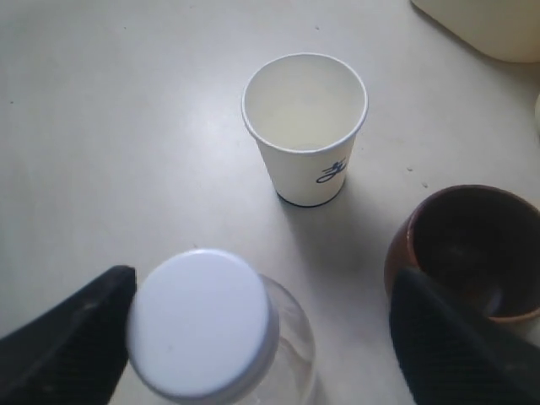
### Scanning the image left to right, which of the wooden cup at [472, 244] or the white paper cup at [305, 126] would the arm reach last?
the wooden cup

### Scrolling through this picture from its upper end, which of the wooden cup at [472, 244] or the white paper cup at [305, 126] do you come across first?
the white paper cup

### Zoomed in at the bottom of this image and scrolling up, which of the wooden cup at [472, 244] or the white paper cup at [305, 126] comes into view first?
the wooden cup

